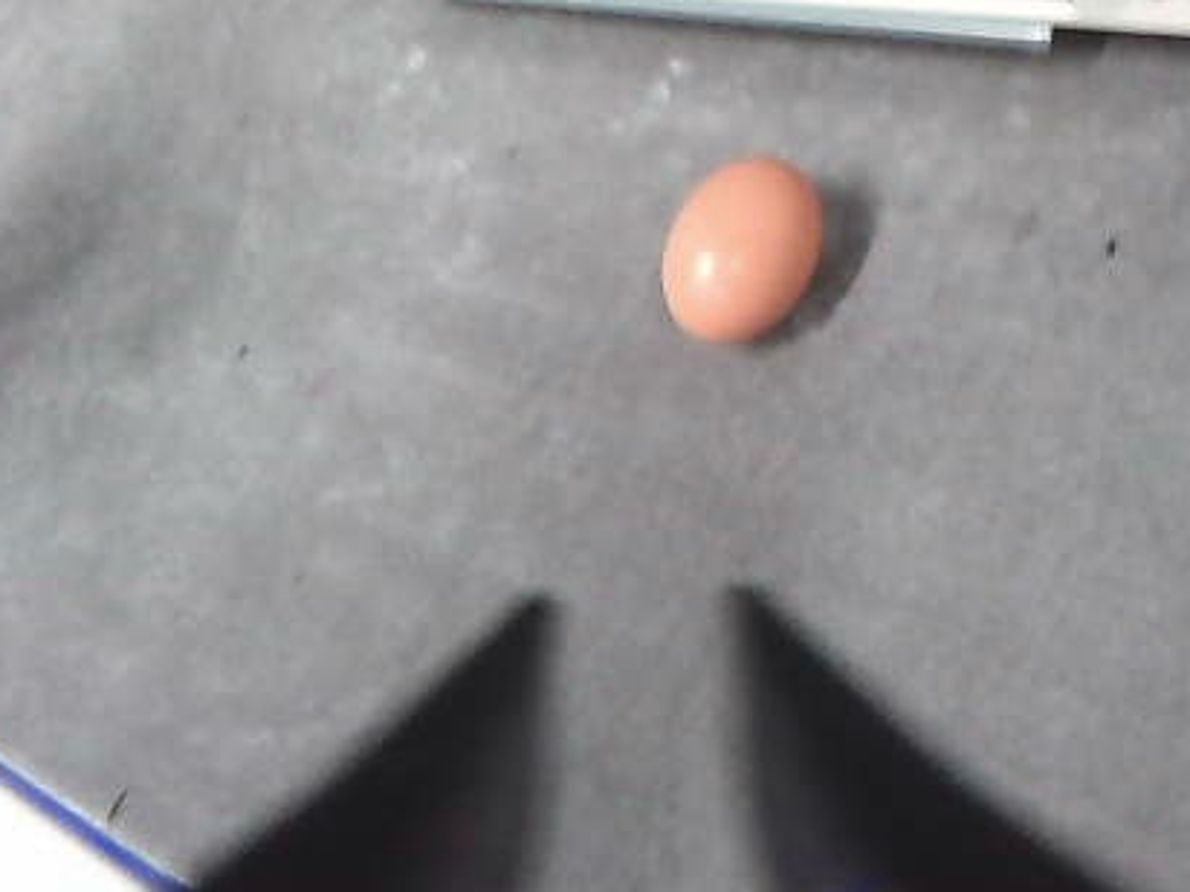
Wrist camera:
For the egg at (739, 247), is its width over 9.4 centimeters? nope
